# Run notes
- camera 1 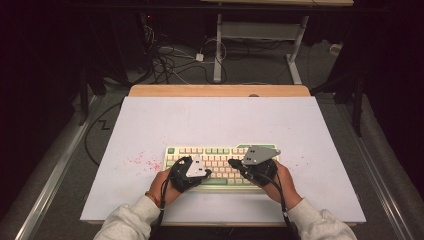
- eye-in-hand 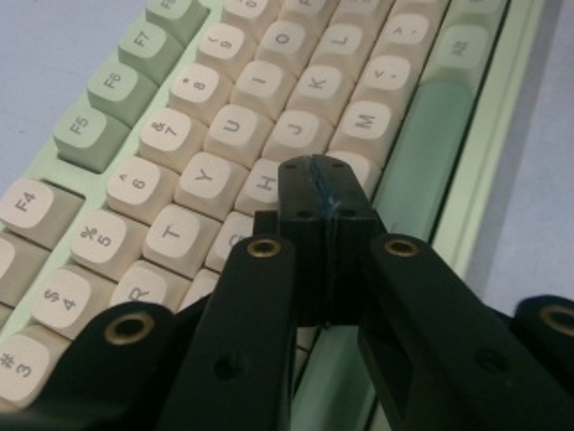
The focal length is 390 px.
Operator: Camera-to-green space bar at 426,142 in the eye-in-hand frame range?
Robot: 11.1 cm
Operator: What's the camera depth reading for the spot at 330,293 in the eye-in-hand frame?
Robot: 8.4 cm
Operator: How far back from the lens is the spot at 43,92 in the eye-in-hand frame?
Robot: 19.4 cm
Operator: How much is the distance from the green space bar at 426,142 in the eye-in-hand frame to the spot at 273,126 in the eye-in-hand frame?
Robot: 4.7 cm
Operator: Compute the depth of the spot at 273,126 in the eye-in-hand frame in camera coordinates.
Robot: 12.5 cm
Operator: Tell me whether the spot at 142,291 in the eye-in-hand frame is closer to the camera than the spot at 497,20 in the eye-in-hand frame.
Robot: yes
